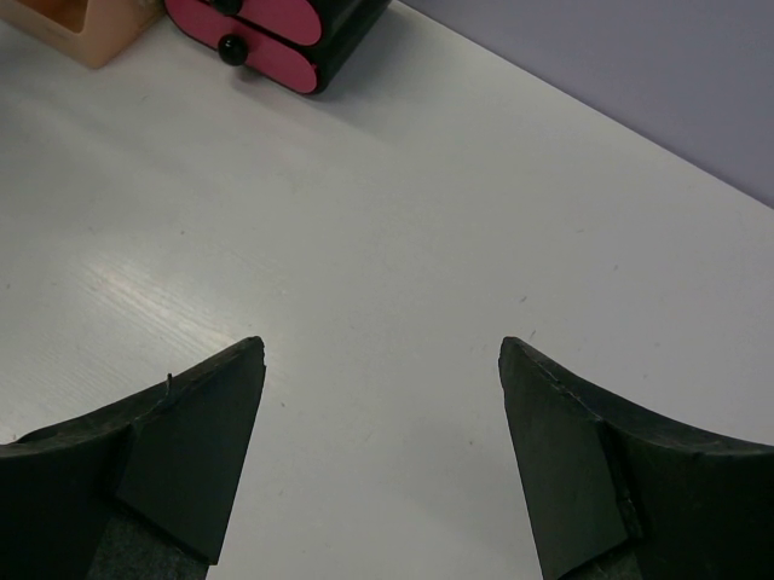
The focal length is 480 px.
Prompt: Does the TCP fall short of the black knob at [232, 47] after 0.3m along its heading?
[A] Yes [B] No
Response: [A]

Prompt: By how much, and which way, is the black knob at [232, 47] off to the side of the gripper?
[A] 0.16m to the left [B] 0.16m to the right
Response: [A]

